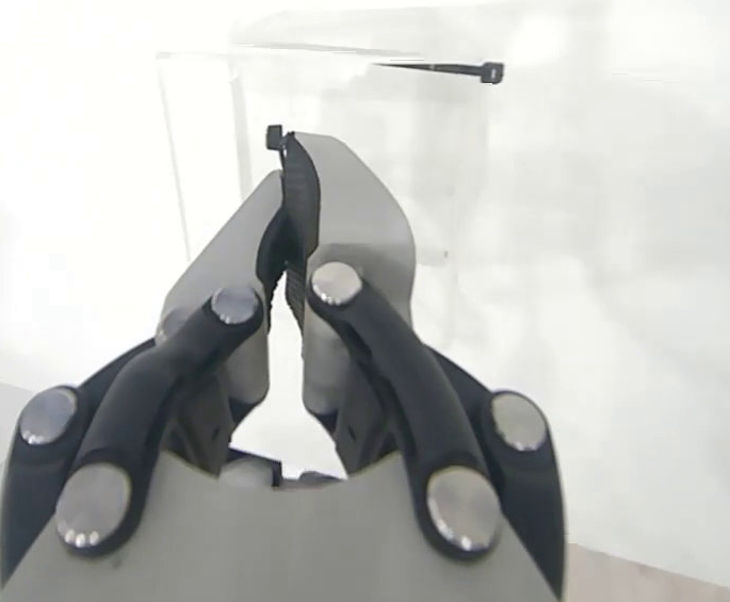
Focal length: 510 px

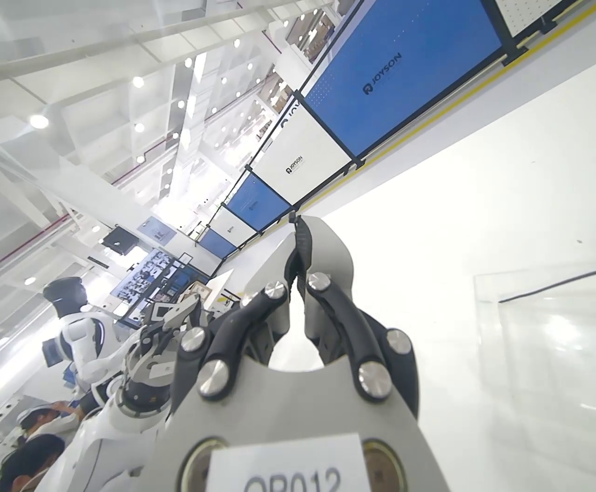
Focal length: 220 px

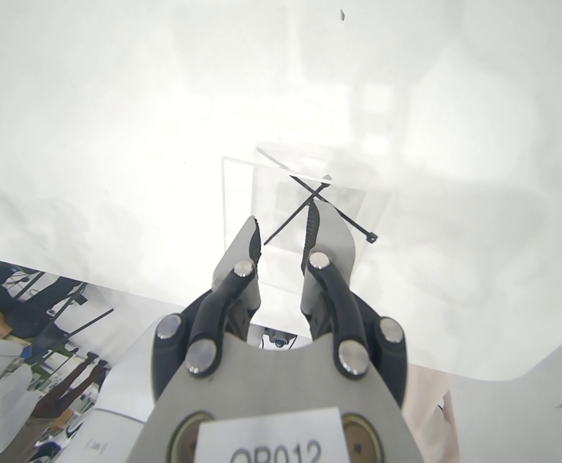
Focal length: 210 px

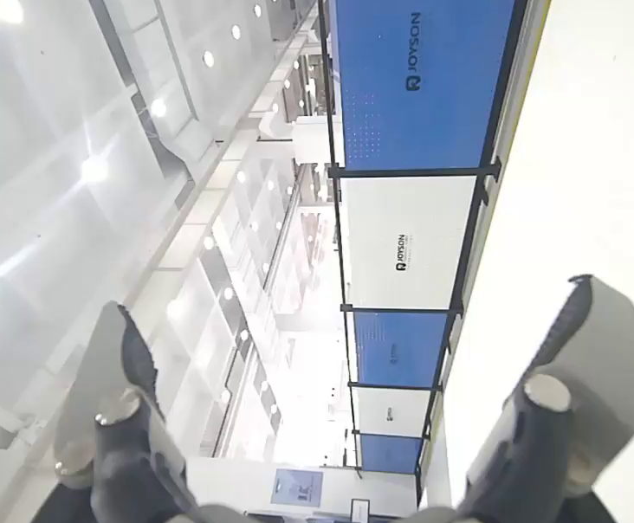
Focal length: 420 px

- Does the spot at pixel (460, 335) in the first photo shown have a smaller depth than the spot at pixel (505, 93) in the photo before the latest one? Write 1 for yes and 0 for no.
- 0
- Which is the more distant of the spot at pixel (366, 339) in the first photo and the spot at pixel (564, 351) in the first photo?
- the spot at pixel (564, 351) in the first photo
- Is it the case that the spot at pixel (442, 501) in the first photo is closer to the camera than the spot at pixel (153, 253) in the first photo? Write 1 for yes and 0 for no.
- 1
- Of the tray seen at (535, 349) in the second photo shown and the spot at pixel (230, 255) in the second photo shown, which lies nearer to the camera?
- the tray seen at (535, 349) in the second photo shown
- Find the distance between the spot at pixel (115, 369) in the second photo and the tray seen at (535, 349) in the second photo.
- 179.9cm
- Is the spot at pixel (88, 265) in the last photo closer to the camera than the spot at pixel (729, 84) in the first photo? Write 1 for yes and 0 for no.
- 0
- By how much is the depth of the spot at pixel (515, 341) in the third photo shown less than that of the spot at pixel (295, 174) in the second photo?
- 269.0cm
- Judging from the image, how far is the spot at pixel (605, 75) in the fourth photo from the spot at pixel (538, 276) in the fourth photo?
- 17.6cm
